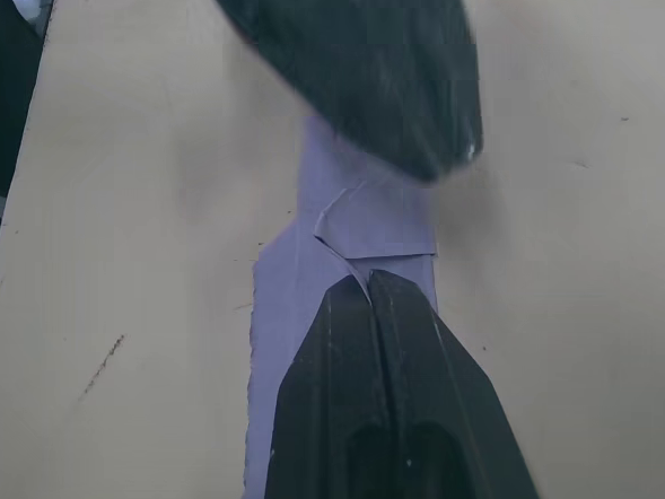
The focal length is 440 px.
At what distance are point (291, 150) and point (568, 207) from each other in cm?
7.3

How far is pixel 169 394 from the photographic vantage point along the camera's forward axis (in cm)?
10.8

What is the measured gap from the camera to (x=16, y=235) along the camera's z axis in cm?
13.6

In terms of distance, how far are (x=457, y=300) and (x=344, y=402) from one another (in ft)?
0.169

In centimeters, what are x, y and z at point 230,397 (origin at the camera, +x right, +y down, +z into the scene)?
(-2.4, 3.5, 10.4)

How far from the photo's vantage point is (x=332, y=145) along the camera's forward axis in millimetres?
119

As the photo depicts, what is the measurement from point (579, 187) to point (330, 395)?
0.280 feet

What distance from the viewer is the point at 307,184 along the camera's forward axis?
0.118 m

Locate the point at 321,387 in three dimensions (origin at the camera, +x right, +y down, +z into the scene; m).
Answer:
(-0.002, 0.020, 0.064)

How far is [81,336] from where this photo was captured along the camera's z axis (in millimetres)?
120

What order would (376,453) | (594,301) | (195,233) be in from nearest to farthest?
(376,453)
(594,301)
(195,233)

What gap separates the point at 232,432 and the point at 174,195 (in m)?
0.072

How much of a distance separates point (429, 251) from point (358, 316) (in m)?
0.037

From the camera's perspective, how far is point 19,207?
5.57 inches

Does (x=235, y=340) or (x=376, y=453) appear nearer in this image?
(x=376, y=453)

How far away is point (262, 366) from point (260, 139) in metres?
0.067

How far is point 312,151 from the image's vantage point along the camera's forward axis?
0.121 meters

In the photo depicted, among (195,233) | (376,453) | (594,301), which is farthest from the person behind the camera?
(195,233)

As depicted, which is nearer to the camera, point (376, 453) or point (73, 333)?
point (376, 453)

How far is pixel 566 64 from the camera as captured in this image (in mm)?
122

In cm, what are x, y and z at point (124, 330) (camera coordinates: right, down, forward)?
(-5.6, 2.2, 11.8)

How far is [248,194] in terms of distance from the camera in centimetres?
12.6
